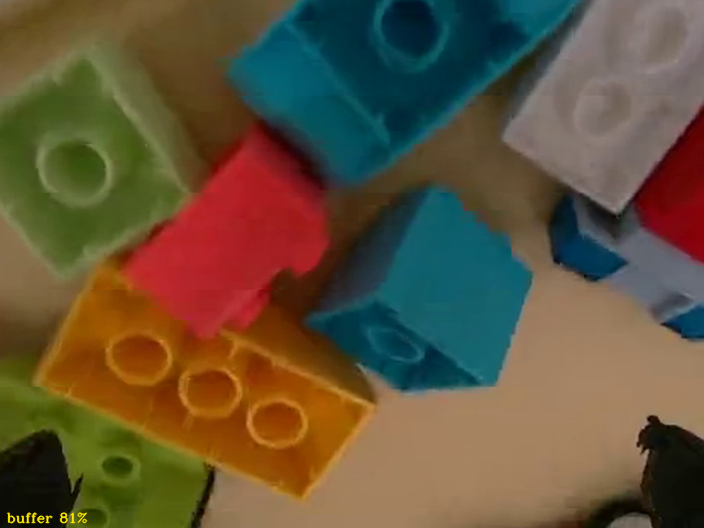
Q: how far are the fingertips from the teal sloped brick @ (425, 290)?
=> 3.5 cm.
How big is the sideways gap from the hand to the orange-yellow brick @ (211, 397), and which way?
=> Left by 3.1 cm.
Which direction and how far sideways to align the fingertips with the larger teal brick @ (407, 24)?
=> Right by 0.9 cm.
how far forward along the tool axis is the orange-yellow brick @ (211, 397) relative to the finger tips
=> 3.0 cm.
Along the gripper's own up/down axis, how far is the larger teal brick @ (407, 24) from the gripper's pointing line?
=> Up by 6.2 cm.
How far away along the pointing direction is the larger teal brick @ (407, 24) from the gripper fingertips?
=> 4.0 cm.
